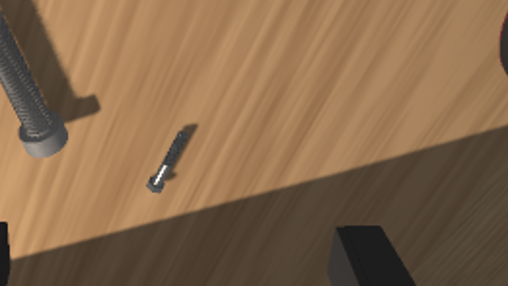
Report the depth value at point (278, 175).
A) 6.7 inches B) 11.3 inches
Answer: B) 11.3 inches
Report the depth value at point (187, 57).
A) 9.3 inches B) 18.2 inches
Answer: A) 9.3 inches
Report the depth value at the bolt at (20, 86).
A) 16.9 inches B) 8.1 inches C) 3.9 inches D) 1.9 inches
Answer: B) 8.1 inches
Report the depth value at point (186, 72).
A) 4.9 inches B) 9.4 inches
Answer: B) 9.4 inches
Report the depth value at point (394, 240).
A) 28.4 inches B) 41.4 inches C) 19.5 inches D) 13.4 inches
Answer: D) 13.4 inches
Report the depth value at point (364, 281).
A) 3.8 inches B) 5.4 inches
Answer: B) 5.4 inches
